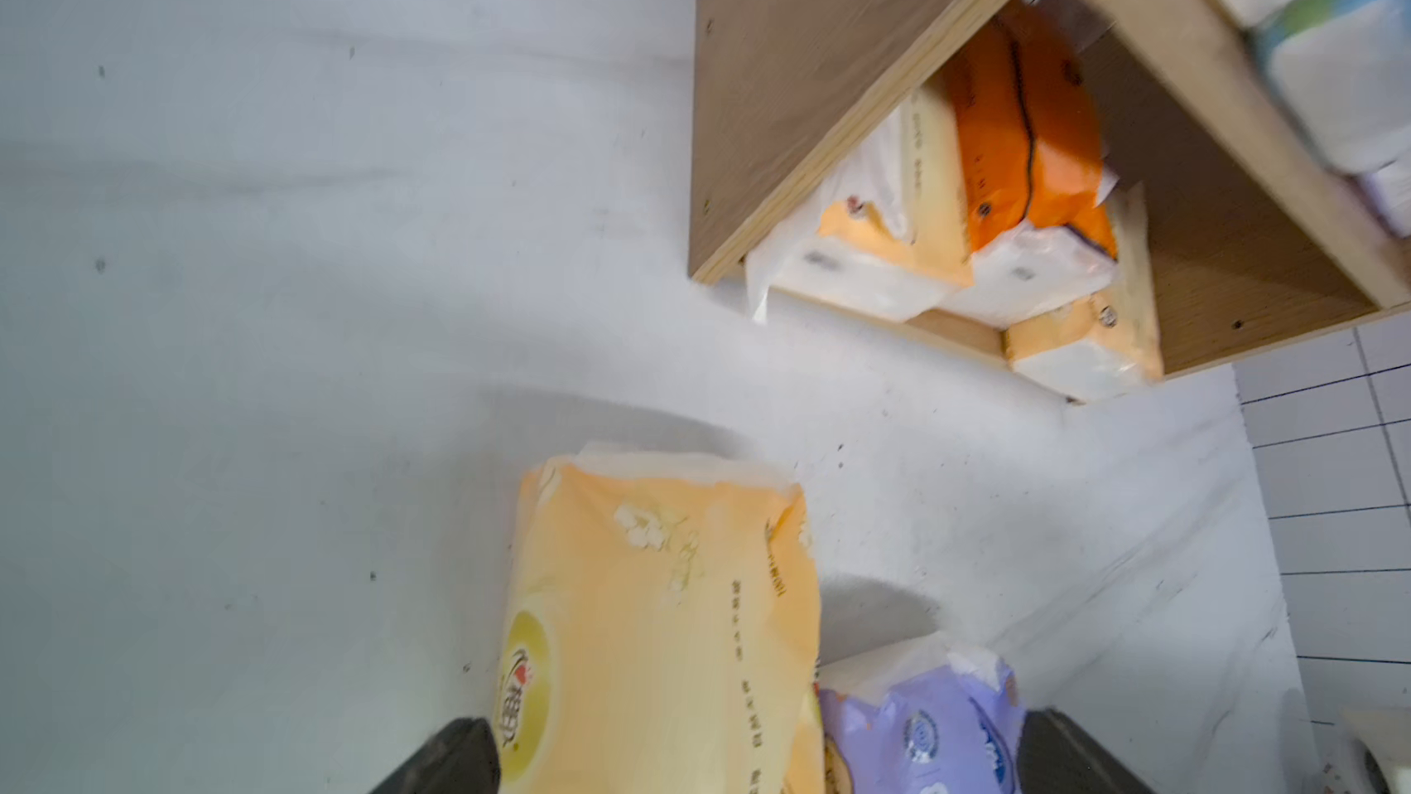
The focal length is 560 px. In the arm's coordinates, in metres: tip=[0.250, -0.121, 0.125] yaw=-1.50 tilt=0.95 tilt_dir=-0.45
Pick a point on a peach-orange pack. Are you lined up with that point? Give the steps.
Peach-orange pack: pixel (658, 677)
Going straight down, the gripper lands at: (600, 693)
Error right in the picture ≈ 0.015 m
Error up in the picture ≈ 0.003 m
Picture right, in the arm's axes = (cos(yaw), sin(yaw)) = (cos(-1.50), sin(-1.50)) = (0.071, -0.997)
Picture up, in the arm's axes = (-sin(yaw), cos(yaw)) = (0.997, 0.071)
Move = error right × picture right + error up × picture up = 0.015 × (0.071, -0.997) + 0.003 × (0.997, 0.071) = (0.004, -0.015) m
Target = tip + move = (0.250, -0.121) + (0.004, -0.015) = (0.254, -0.136) m
Length of the move = √(0.004² + (-0.015)²) = 0.016 m
Lined up (within 0.02 m)? 0.016 < 0.02, so yes
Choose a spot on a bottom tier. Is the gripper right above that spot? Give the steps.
Bottom tier: pixel (1245, 262)
Going straight down, the gripper lands at: (600, 693)
Error right in the picture ≈ 0.351 m
Error up in the picture ≈ 0.200 m
Picture right, in the arm's axes = (cos(yaw), sin(yaw)) = (cos(-1.50), sin(-1.50)) = (0.071, -0.997)
Picture up, in the arm's axes = (-sin(yaw), cos(yaw)) = (0.997, 0.071)
Move = error right × picture right + error up × picture up = 0.351 × (0.071, -0.997) + 0.200 × (0.997, 0.071) = (0.224, -0.336) m
Target = tip + move = (0.250, -0.121) + (0.224, -0.336) = (0.474, -0.457) m
Length of the move = √(0.224² + (-0.336)²) = 0.404 m
Lined up (within 0.02 m)? 0.404 ≥ 0.02, so no
